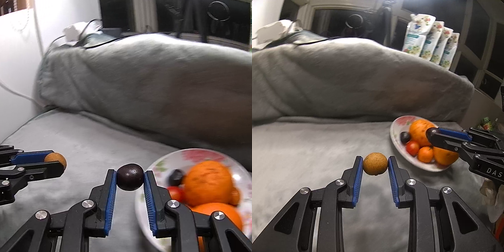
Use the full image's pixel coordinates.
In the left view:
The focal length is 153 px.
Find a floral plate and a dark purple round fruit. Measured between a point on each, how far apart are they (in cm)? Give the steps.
Floral plate: at (249, 178), depth ≈ 17.4 cm
Dark purple round fruit: at (130, 177), depth ≈ 11.4 cm
Difference in the image plane ≈ 18.7 cm
Depth difference = 17.4 - 11.4 = 6.0 cm
Total distance = sqrt(difference in the image plane^2 + depth difference^2) = sqrt(18.7^2 + 6.0^2) = 19.6 cm
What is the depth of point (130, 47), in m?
0.233
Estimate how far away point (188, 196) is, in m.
0.169
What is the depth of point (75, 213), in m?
0.068
